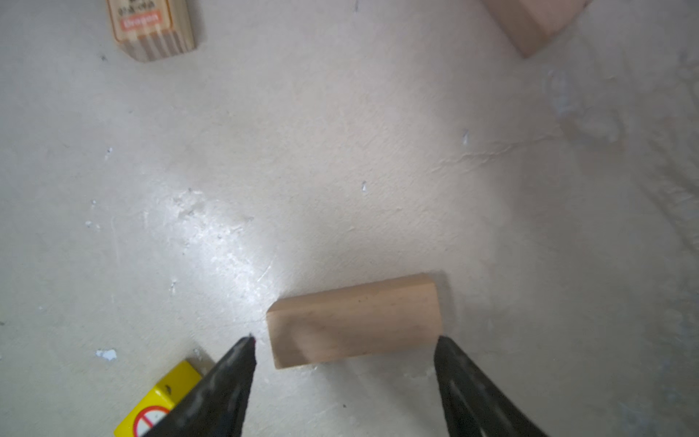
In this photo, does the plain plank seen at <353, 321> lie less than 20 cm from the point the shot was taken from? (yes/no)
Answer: Yes
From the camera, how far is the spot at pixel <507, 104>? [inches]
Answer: Approximately 4.6 in.
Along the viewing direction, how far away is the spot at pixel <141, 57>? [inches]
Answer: 4.7 in.
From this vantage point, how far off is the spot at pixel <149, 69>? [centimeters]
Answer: The spot at pixel <149, 69> sits about 12.3 cm away.
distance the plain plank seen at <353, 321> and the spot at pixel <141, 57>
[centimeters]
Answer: ~15.5 cm
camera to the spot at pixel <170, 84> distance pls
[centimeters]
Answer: 12.2 cm from the camera.
